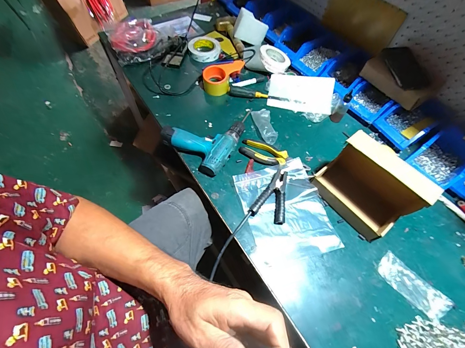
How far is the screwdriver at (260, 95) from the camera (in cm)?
75.6
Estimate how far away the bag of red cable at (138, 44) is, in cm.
78.9
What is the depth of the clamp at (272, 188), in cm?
58.1
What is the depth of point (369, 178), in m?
0.480
